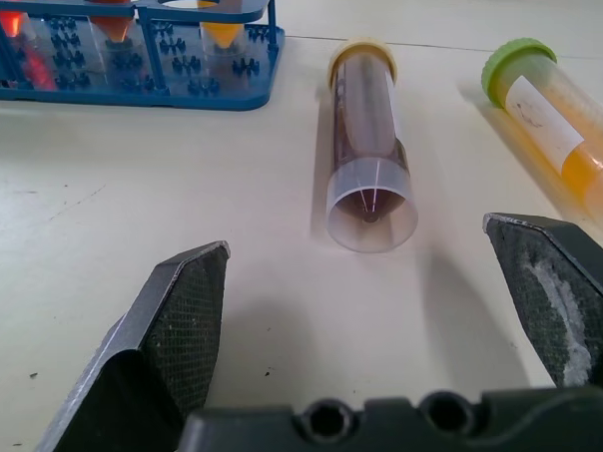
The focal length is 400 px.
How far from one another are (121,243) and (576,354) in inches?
4.81

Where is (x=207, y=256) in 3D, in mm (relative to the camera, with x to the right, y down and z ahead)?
(-21, 7, 86)

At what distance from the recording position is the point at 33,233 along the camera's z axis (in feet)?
0.419

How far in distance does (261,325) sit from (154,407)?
1.62 inches

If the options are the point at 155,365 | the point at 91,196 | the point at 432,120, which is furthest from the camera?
the point at 432,120

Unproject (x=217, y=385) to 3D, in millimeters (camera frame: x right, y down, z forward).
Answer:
(-20, 38, 93)

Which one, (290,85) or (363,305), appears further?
(290,85)

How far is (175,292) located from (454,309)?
78 millimetres

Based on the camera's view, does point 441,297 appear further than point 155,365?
Yes

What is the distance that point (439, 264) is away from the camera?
0.123 meters

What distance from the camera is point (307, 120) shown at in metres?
0.193

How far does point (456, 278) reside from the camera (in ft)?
0.389

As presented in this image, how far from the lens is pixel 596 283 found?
61mm

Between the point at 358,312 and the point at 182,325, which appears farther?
the point at 358,312

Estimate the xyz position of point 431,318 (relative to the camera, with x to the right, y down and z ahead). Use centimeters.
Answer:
(3.6, 2.6, 10.8)

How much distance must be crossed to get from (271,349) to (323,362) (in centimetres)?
1.4

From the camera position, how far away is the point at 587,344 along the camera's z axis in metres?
0.063

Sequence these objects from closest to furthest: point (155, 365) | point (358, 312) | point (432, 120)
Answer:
point (155, 365) < point (358, 312) < point (432, 120)

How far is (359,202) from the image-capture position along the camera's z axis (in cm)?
12.8

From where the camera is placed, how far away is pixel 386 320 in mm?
108

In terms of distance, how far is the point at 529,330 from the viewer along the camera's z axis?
0.082 metres

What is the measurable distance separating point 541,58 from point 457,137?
6.0 cm

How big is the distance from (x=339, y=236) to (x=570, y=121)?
11.0 cm
